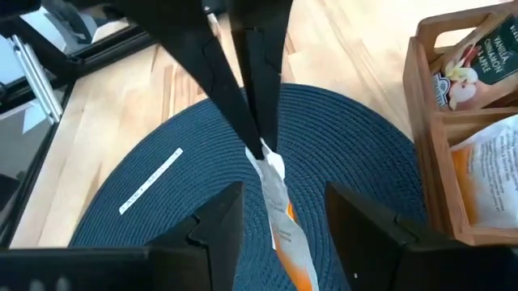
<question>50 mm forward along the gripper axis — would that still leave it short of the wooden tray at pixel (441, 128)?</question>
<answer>yes</answer>
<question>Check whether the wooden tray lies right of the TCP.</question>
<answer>yes</answer>
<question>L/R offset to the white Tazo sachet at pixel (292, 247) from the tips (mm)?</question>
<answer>From here, 1 mm right.</answer>
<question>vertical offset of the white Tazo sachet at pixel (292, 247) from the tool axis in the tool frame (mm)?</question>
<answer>Roughly 16 mm down.</answer>
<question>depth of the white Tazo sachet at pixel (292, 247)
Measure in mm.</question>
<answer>101 mm from the camera.</answer>
